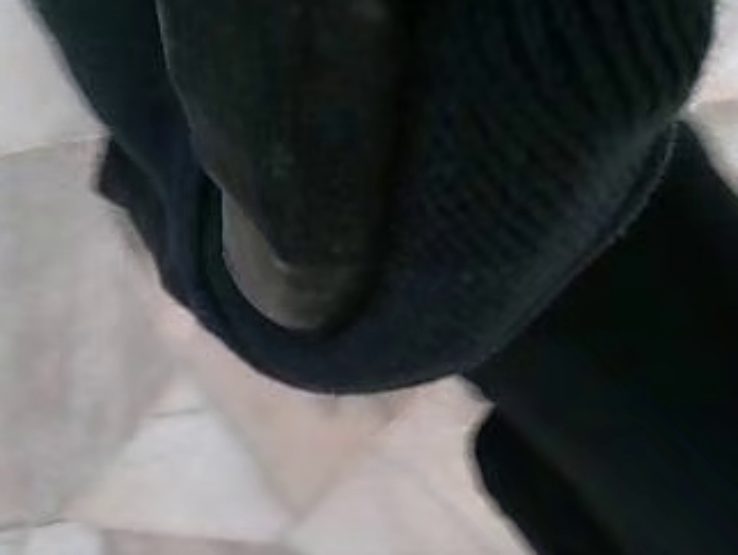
Question: I want to know how far the spot at pixel 76,271 is from the camera. Use cm. A rough figure will do. Number only.
Answer: 71

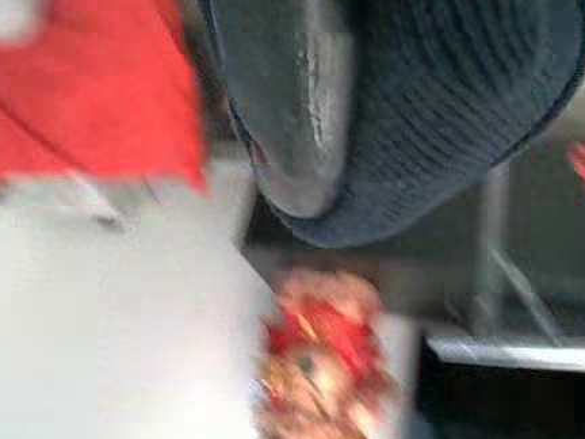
Question: I want to know how far the spot at pixel 375,342 is from the camera. Use cm. A rough figure will do. Number only.
Answer: 117

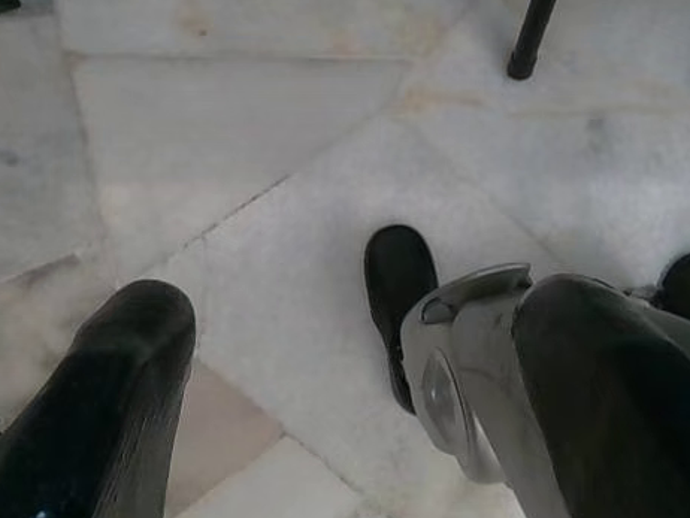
Question: I want to know how far the marble floor at 281,124 is from the camera. Use cm. A rough figure will do. Number only.
Answer: 60

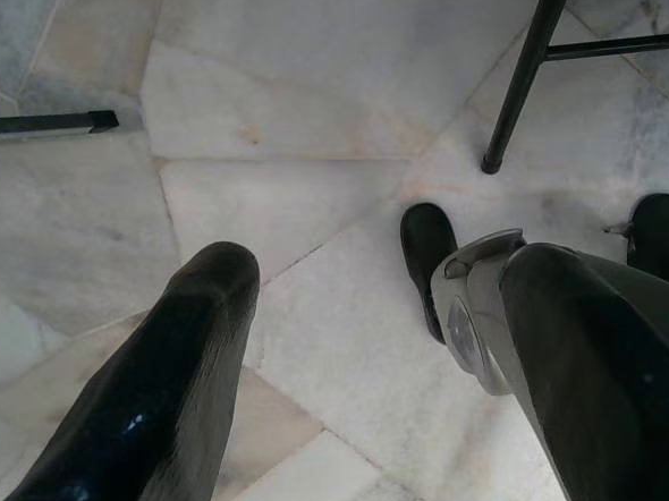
Question: I want to know how far the marble floor at 299,82 is from the camera. Use cm. A rough figure will do. Number only.
Answer: 59

